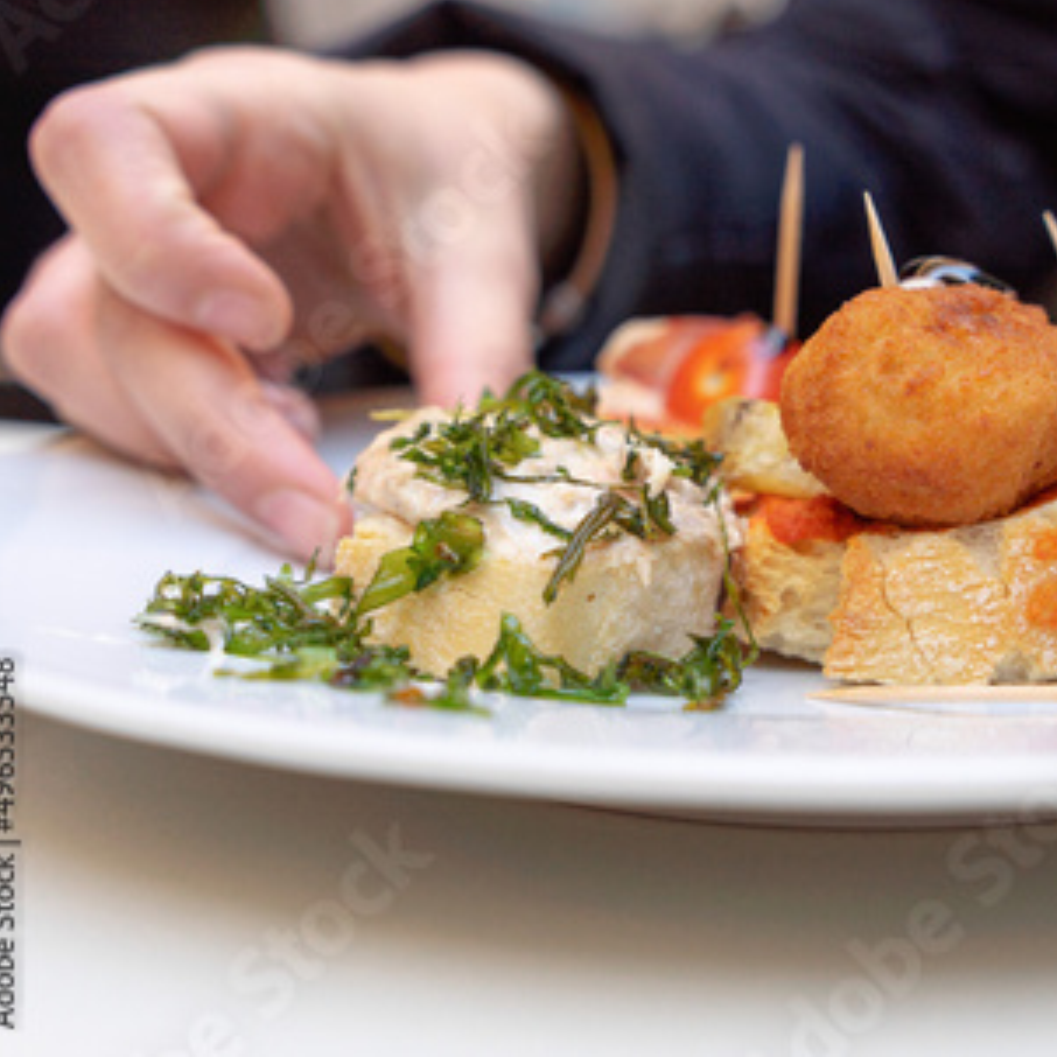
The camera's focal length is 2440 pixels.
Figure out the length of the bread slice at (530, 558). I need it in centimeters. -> ~5.4 cm
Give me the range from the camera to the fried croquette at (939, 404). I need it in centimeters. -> ~34.4 cm
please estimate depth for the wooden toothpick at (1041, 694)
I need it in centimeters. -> ~34.1 cm
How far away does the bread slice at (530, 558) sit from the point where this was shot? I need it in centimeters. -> ~33.5 cm
